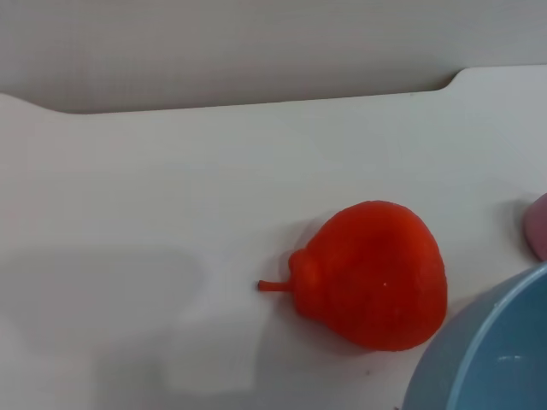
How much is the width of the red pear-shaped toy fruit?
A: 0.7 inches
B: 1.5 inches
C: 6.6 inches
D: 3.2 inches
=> D
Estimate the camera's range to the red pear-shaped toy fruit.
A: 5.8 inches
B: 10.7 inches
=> B
